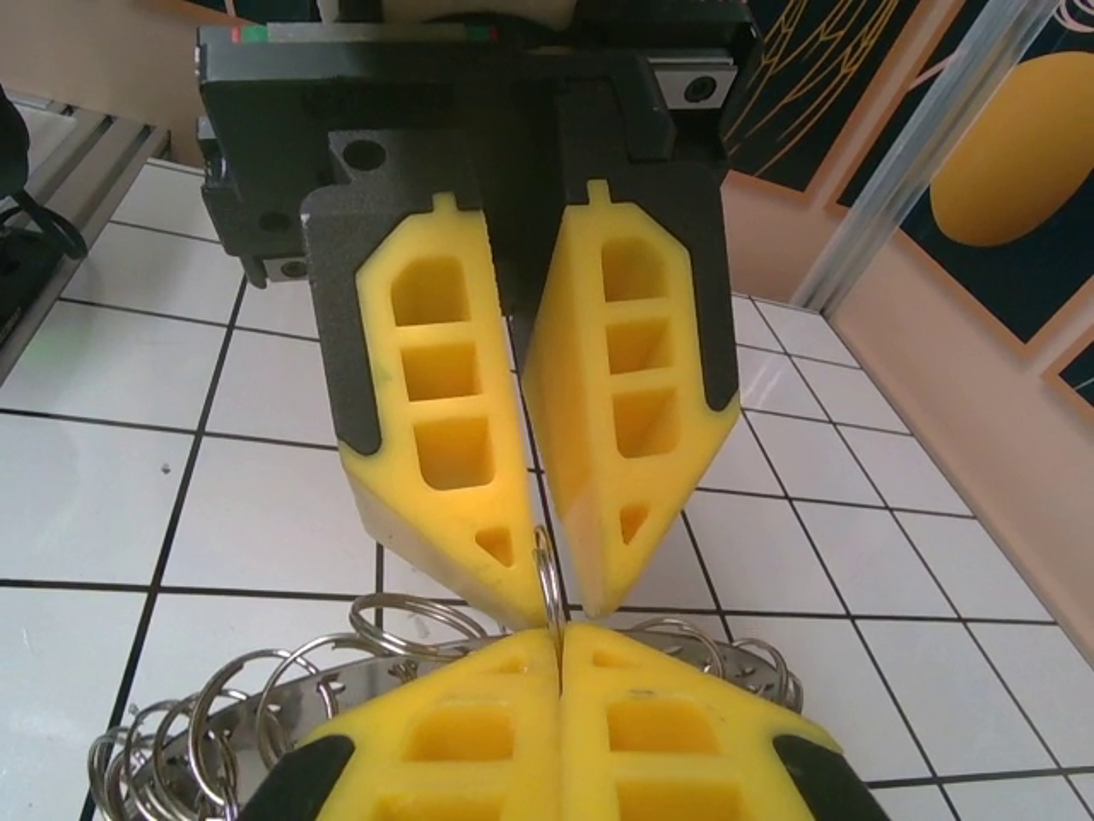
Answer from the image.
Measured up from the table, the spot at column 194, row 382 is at 0.0 cm.
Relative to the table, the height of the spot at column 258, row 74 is 26.0 cm.
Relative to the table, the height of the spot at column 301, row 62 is 26.3 cm.
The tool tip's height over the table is 21.6 cm.
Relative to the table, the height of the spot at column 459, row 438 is 22.9 cm.
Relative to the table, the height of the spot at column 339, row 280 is 24.4 cm.
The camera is 29.8 cm above the table.
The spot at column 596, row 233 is 25.7 cm above the table.
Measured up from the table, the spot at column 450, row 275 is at 24.6 cm.
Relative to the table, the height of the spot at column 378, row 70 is 26.5 cm.
